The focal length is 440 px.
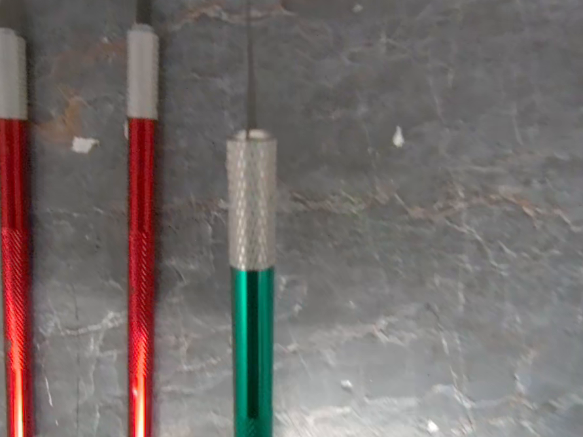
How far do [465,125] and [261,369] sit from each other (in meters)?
0.081

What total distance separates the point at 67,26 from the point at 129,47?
21 millimetres

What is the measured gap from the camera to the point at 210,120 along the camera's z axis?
0.393ft

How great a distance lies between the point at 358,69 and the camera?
119mm

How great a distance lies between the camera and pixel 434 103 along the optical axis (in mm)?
120

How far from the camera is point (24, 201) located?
11.9 centimetres

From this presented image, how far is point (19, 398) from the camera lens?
123 millimetres

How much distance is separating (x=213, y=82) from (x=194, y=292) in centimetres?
5.5

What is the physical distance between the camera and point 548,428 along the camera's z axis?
0.129m

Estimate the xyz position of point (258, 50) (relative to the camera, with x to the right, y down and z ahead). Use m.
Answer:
(-0.009, -0.040, 0.118)

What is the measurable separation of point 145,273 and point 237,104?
0.050 meters

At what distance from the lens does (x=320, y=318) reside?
0.413 ft

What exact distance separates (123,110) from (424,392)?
0.113 m

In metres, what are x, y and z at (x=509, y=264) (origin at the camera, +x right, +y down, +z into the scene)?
(0.058, 0.012, 0.124)

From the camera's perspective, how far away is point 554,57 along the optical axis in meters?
0.119

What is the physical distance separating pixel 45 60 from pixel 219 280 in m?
0.073

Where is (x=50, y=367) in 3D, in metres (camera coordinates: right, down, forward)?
(-0.075, 0.043, 0.128)

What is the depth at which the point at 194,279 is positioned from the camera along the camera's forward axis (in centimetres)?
12.5
